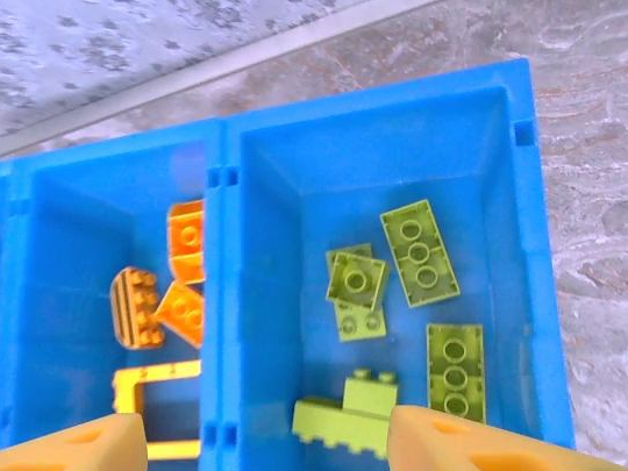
How much lateral travel brings the tool tip in line with the green brick located at (413, 235)? A rough figure will do.

right by 10 cm

How much lateral travel brings the tool tip in line with the blue bin located at (7, 252)? A rough figure will do.

left by 17 cm

what is distance of the green brick located at (413, 235) to the camera
A rough figure will do.

roughly 30 cm

Guess how far the blue bin located at (7, 252) is from the lens. A rough figure will do.

roughly 30 cm

